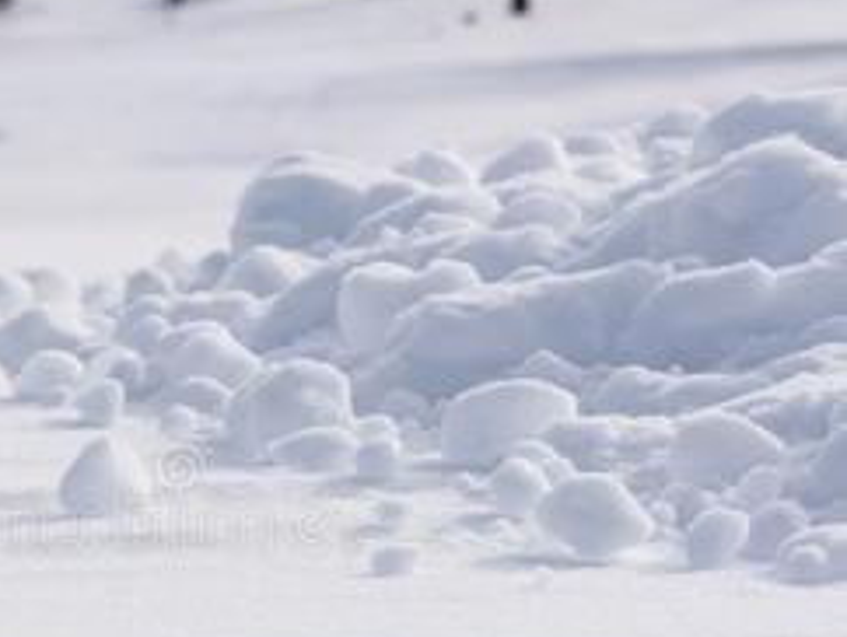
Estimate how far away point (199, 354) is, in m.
7.449
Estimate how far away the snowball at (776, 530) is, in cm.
529.3
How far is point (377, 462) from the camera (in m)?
6.184
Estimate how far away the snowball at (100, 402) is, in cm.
724.6
